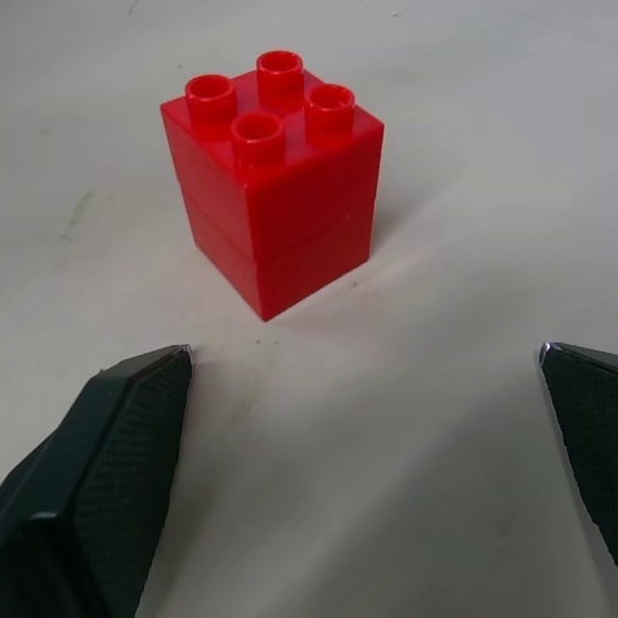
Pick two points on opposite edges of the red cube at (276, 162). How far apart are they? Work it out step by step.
Physical span ≈ 4.6 cm
Edge pixels: (224, 76), (343, 273)
Span in the image = √((343 - 224)² + (273 - 76)²) = 230 px
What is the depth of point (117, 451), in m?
0.07
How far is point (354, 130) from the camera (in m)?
0.09
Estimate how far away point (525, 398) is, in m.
0.10
